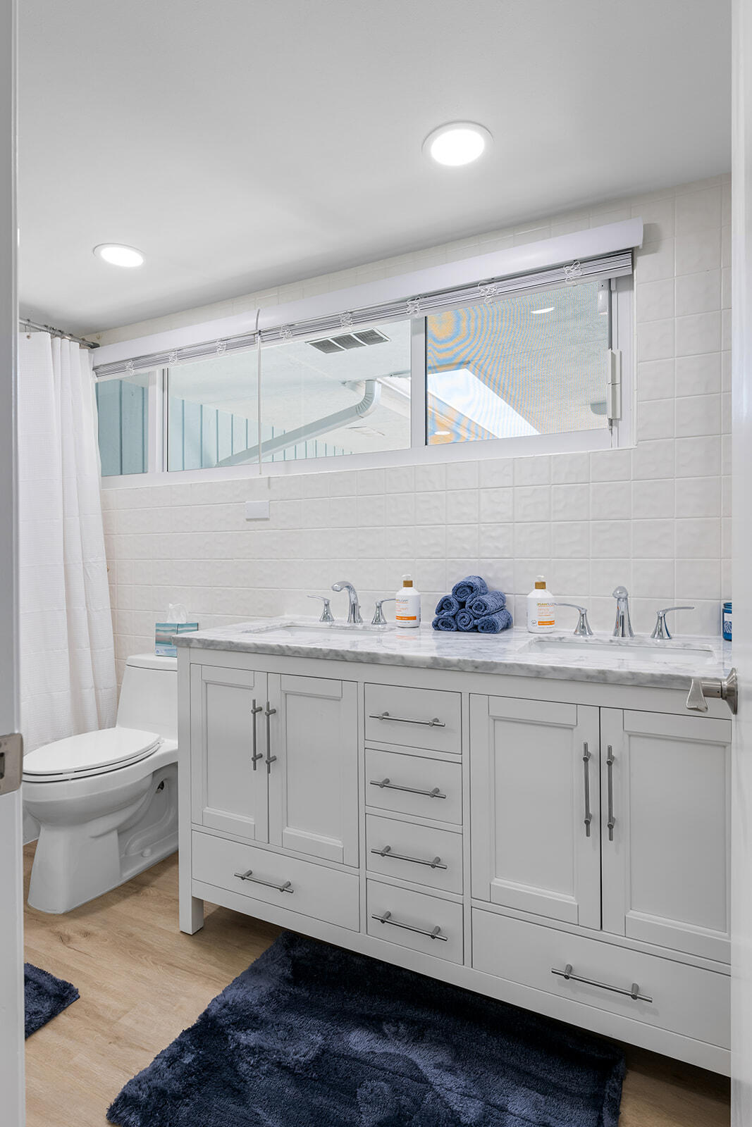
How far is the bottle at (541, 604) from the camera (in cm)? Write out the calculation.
Endpoints: (541, 576), (541, 633)
Actual size ~ 17.0 cm
Apparent size = 633 - 576 = 57 px
Focal length ~ 590 px
Depth = focal length * actual size / apparent size = 590 * 17.0 / 57 = 176.0 cm
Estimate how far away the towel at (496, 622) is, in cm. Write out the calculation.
Endpoints: (477, 629), (512, 616)
Actual size ~ 11.3 cm
Apparent size = sqrt((512 - 477)**2 + (629 - 616)**2) = 37 px
Depth = focal length * actual size / apparent size = 590 * 11.3 / 37 = 180.2 cm
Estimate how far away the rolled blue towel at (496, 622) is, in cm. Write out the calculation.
Endpoints: (477, 629), (512, 617)
Actual size ~ 11.3 cm
Apparent size = sqrt((512 - 477)**2 + (629 - 617)**2) = 37 px
Depth = focal length * actual size / apparent size = 590 * 11.3 / 37 = 180.2 cm
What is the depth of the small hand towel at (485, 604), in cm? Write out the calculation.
Endpoints: (469, 610), (505, 595)
Actual size ~ 11.8 cm
Apparent size = sqrt((505 - 469)**2 + (610 - 595)**2) = 39 px
Depth = focal length * actual size / apparent size = 590 * 11.8 / 39 = 178.5 cm
